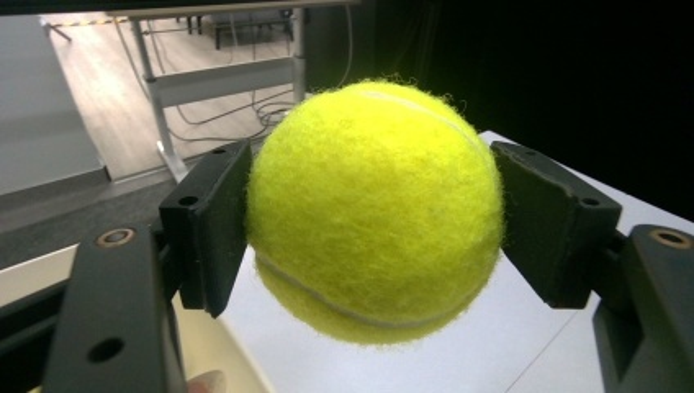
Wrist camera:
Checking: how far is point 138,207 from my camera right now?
1.46 meters

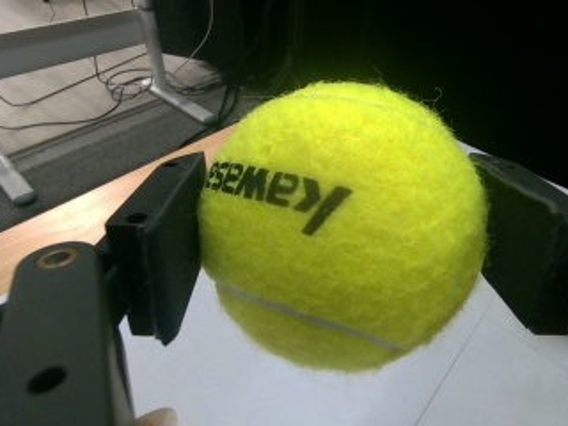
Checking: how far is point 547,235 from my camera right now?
0.07 meters

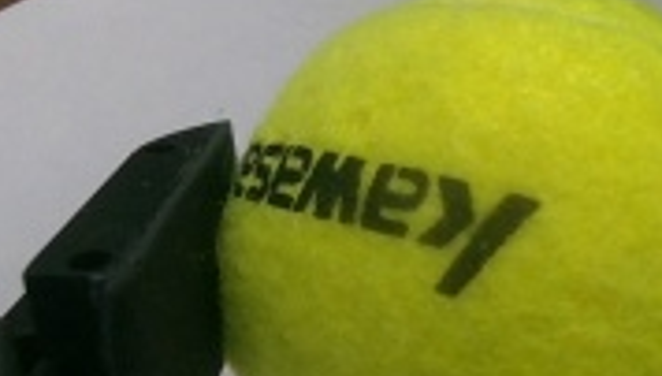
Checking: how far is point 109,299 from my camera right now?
0.08 meters

